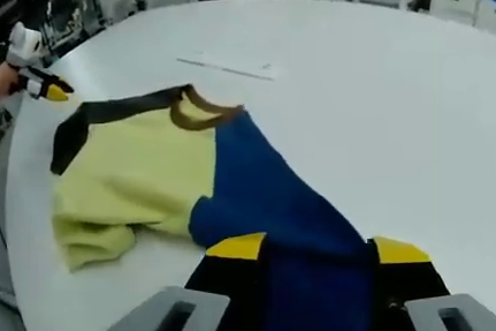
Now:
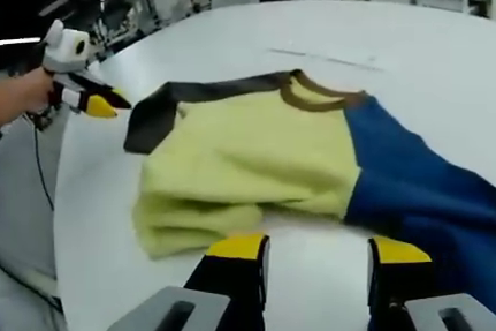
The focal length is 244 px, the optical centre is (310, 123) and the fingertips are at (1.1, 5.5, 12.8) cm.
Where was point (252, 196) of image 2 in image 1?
[124, 218]
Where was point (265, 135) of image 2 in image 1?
[142, 159]
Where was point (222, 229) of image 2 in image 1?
[108, 247]
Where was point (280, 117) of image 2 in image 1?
[163, 137]
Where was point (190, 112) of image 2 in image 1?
[93, 135]
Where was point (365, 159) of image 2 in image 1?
[220, 182]
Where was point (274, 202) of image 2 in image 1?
[141, 223]
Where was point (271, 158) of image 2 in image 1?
[139, 183]
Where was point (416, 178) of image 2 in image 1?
[261, 201]
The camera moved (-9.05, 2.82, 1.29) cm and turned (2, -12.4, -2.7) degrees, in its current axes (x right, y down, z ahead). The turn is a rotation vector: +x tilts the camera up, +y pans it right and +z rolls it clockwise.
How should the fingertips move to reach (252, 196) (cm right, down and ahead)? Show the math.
Match in image 1: (124, 218)
Lens distortion: too large to triangulate
Depth ≈ 17.6 cm
Right of the camera ≈ -4.4 cm
Down from the camera ≈ 5.6 cm
Offset = (right, down, depth) - fingertips = (-4.4, 5.6, 17.6) - (1.1, 5.5, 12.8) = (-5.5, 0.1, 4.8) cm
If I closed now, would that point be between the fingertips? no
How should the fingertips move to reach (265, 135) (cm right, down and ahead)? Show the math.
Match in image 1: (142, 159)
Lens distortion: too large to triangulate
Depth ≈ 23.9 cm
Right of the camera = (x - centre x) * depth / focal length = (265 - 310) * 23.9 / 244 = -4.4 cm
Down from the camera = (y - centre y) * depth / focal length = (135 - 123) * 23.9 / 244 = 1.2 cm
Offset = (right, down, depth) - fingertips = (-4.4, 1.2, 23.9) - (1.1, 5.5, 12.8) = (-5.5, -4.3, 11.1) cm
If I closed now, would that point be between the fingertips? no
